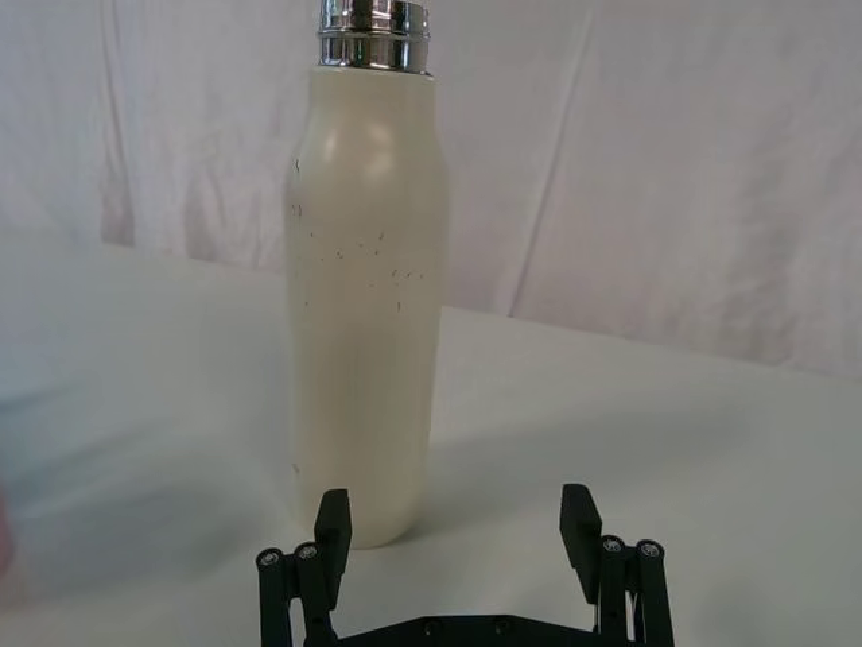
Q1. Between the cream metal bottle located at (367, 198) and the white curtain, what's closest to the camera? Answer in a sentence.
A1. Checking the cream metal bottle located at (367, 198) against the white curtain, the one with less depth is the cream metal bottle.

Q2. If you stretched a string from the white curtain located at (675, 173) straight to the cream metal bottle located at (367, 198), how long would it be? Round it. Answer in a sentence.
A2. The direct distance between the white curtain located at (675, 173) and the cream metal bottle located at (367, 198) works out to 41 cm.

